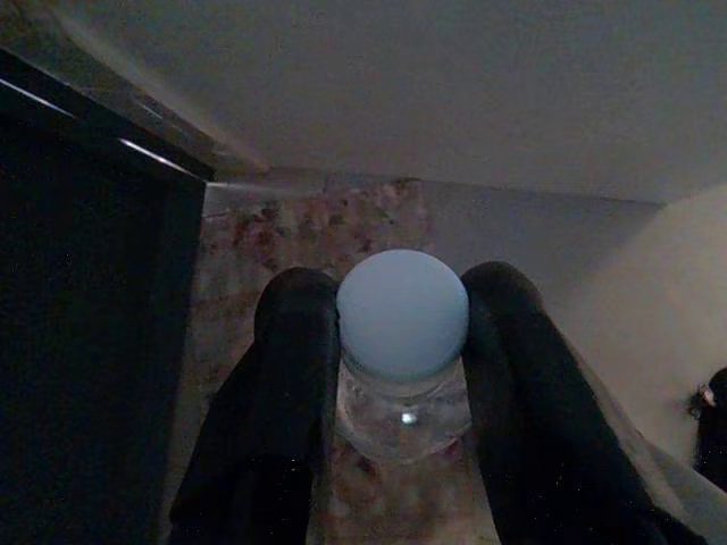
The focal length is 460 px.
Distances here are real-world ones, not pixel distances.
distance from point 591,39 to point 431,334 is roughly 25 cm
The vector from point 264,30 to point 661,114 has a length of 29 cm.
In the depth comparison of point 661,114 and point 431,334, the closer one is point 431,334.
